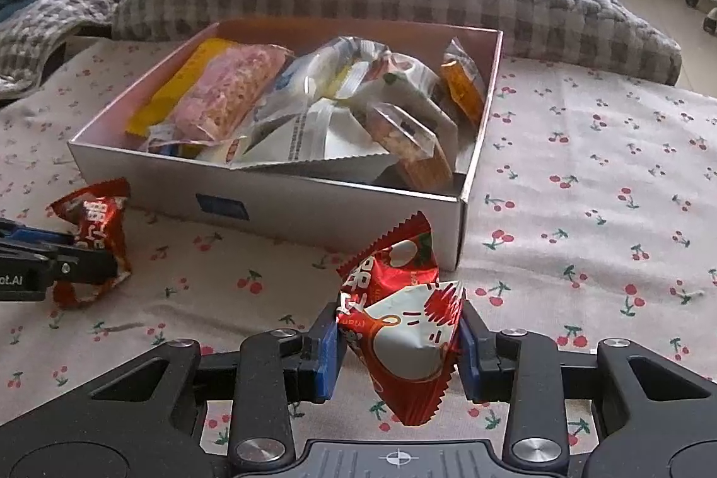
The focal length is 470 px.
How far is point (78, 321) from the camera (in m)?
0.206
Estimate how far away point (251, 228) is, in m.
0.245
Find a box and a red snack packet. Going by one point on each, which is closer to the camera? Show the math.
Box: pixel (343, 217), depth: about 22.1 cm
Red snack packet: pixel (396, 314), depth: about 12.3 cm
Compare the depths: 12.3 < 22.1
Closer to the camera: red snack packet
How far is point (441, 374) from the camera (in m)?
0.115
